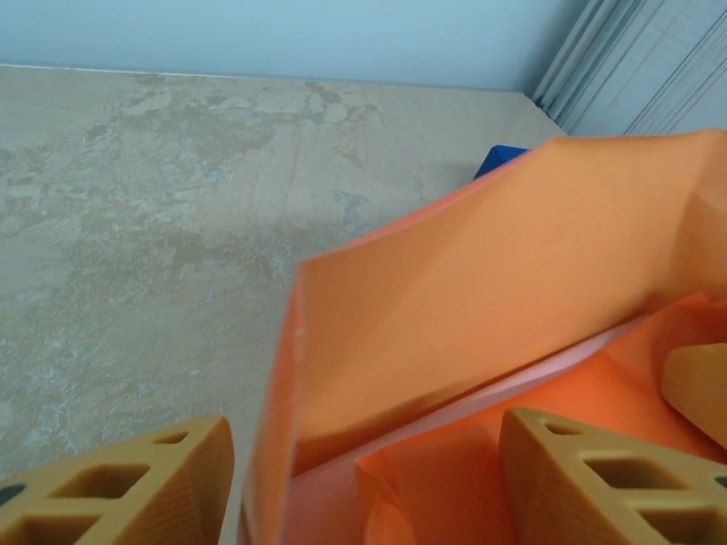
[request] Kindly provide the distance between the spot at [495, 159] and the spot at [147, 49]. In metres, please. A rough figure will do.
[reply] ~0.38 metres.
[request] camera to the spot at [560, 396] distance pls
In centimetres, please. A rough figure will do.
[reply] ~11 centimetres.
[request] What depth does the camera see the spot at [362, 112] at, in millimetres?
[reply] ~483 millimetres.
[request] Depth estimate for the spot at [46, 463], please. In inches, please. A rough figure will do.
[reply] ~8 inches.
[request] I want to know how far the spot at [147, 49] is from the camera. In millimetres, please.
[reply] ~467 millimetres.
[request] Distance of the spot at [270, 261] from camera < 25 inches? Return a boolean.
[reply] True
